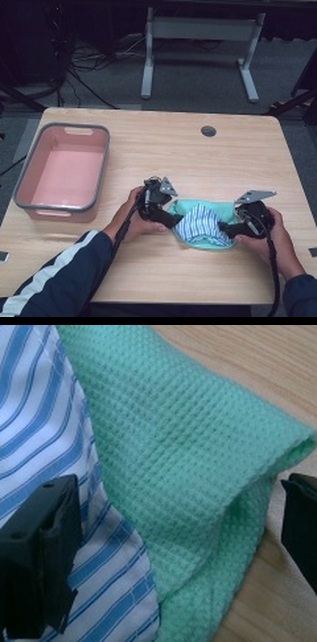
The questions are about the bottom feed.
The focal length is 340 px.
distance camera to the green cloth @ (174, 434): 9.4 cm.
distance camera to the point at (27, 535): 6.1 cm.
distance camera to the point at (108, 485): 8.5 cm.
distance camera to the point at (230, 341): 13.5 cm.
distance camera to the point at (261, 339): 13.5 cm.
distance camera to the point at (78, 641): 8.1 cm.
